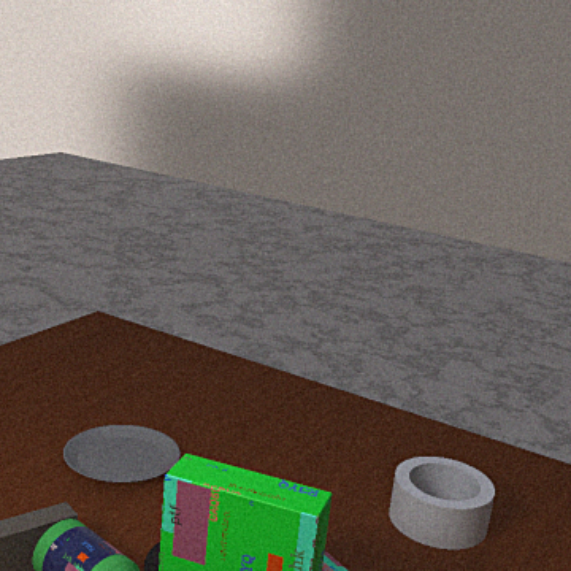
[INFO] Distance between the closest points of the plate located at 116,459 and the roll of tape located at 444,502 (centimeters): 24
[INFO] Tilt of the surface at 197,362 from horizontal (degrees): 0
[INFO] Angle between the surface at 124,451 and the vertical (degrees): 90
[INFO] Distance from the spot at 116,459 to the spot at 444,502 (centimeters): 37
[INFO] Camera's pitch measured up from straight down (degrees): 73
